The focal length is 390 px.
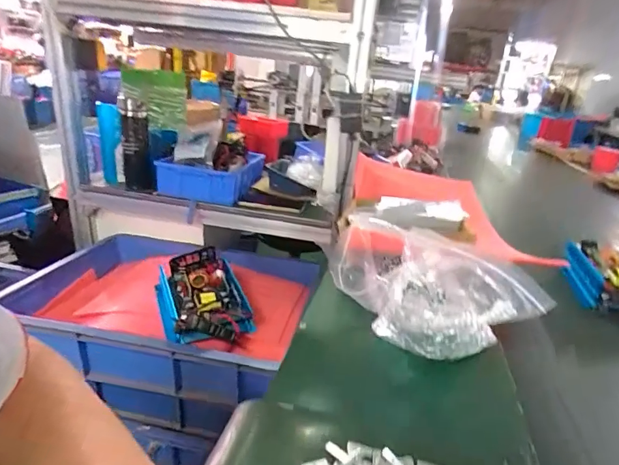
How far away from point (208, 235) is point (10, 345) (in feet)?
2.49

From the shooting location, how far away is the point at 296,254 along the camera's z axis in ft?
3.31

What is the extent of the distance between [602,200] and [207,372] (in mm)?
1542

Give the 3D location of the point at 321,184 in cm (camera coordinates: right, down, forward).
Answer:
(3.4, -13.0, 107.4)

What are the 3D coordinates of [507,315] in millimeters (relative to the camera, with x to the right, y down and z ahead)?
(229, 96, 437)

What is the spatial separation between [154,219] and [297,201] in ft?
1.21

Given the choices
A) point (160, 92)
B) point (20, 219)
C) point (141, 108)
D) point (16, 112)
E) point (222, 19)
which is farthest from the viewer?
point (16, 112)

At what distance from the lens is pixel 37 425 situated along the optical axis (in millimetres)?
298

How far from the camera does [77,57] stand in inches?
36.14

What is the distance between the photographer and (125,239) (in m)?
1.09

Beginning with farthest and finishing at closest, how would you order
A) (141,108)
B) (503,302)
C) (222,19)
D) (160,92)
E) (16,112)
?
(16,112)
(160,92)
(141,108)
(222,19)
(503,302)

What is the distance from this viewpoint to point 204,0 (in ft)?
2.39

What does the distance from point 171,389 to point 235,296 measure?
20.7 centimetres

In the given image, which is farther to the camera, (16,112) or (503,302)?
(16,112)

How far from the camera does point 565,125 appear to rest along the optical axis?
7.769 feet

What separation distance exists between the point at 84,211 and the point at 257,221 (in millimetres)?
460

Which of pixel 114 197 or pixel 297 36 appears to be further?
pixel 114 197

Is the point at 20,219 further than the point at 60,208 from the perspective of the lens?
Yes

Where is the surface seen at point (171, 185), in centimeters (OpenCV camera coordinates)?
(-32.4, -11.2, 97.1)

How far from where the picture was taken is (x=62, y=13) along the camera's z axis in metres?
0.85

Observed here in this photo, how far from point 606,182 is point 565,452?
1134mm

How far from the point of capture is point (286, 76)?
241.2cm

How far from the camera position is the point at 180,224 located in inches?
40.88
